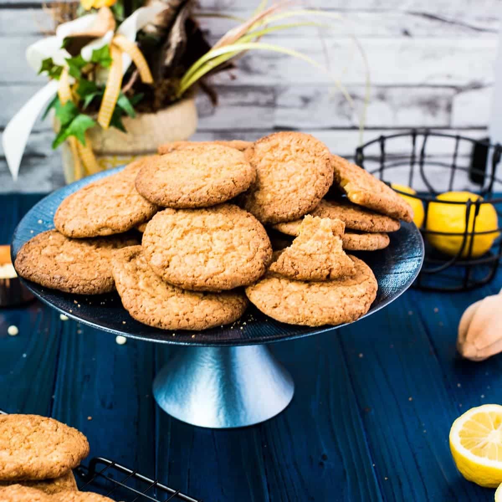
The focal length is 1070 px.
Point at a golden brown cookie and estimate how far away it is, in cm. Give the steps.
Location: (169, 297)
Endpoints: (113, 276), (235, 320)
Size in pixels = sqrt((235 - 113)^2 + (320 - 276)^2) = 130 px
Actual size: about 8.1 cm
Distance from the camera = focal length * actual size / size in pixels = 1070 * 8.1 / 130 = 66.7 cm
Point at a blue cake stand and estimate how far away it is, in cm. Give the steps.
Location: (225, 351)
Endpoints: (23, 282), (397, 297)
Size in pixels = sqrt((397 - 23)^2 + (297 - 282)^2) = 374 px
Actual size: about 26.4 cm
Distance from the camera = focal length * actual size / size in pixels = 1070 * 26.4 / 374 = 75.5 cm
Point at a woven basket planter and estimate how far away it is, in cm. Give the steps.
Location: (136, 136)
Endpoints: (63, 165), (195, 113)
Size in pixels = sqrt((195 - 63)^2 + (165 - 113)^2) = 142 px
Actual size: about 12.9 cm
Distance from the camera = focal length * actual size / size in pixels = 1070 * 12.9 / 142 = 97.2 cm
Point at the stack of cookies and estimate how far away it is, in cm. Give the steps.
Location: (222, 234)
Endpoints: (20, 249), (412, 216)
Size in pixels = sqrt((412 - 20)^2 + (249 - 216)^2) = 393 px
Actual size: about 25.4 cm
Distance from the camera = focal length * actual size / size in pixels = 1070 * 25.4 / 393 = 69.2 cm
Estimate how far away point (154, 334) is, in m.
0.655
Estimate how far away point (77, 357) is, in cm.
82.7
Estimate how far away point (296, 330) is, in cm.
65.4
